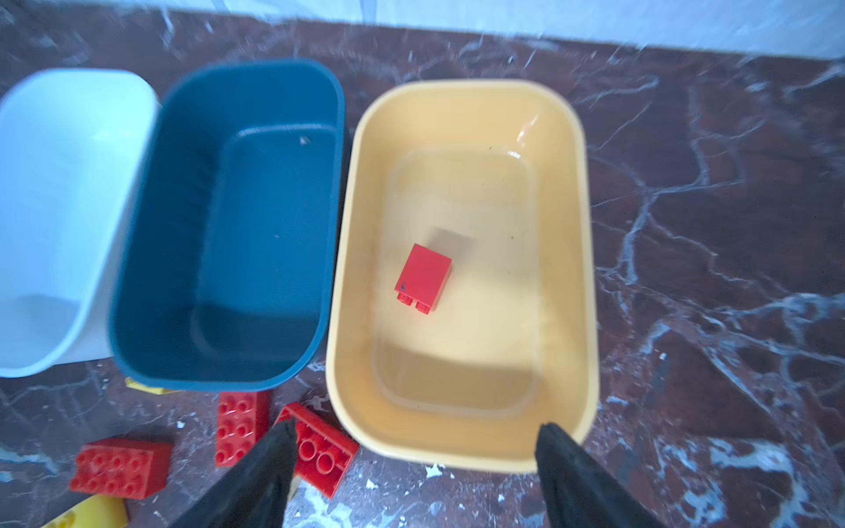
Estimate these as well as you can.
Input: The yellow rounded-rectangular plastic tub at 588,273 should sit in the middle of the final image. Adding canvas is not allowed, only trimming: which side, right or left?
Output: Left
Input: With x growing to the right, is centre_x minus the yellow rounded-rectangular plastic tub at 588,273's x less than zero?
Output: Yes
